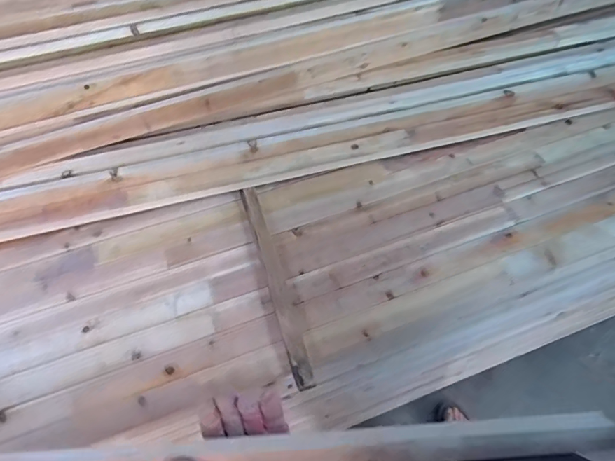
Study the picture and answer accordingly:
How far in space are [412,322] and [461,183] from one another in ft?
0.822

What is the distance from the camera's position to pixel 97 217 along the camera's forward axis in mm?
671

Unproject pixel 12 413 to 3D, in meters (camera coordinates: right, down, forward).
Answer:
(-0.368, 0.227, 0.536)

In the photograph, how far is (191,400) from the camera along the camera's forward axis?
0.536 meters

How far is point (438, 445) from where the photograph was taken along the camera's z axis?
0.420 meters

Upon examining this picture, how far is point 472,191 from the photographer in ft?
2.213

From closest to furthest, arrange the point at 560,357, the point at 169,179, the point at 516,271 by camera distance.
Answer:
the point at 516,271, the point at 169,179, the point at 560,357

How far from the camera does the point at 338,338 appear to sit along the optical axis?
22.35 inches

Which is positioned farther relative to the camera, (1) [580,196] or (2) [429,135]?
(2) [429,135]

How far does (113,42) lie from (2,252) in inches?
14.87

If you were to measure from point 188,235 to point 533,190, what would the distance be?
21.16 inches

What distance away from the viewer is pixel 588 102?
68.7 centimetres

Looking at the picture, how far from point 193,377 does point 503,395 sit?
1.006 m

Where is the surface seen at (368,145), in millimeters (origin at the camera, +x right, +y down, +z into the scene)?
(103, -143, 723)

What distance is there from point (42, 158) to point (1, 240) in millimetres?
141

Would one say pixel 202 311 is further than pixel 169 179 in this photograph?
No

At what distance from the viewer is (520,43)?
71.3 cm

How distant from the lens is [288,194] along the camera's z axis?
2.270 feet

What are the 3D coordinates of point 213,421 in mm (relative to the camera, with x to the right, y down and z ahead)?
(-99, 200, 451)

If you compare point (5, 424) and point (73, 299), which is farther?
point (73, 299)

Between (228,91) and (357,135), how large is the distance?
9.00 inches

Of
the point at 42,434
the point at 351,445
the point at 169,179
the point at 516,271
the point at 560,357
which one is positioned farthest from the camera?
the point at 560,357

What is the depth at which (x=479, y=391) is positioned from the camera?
47.57 inches
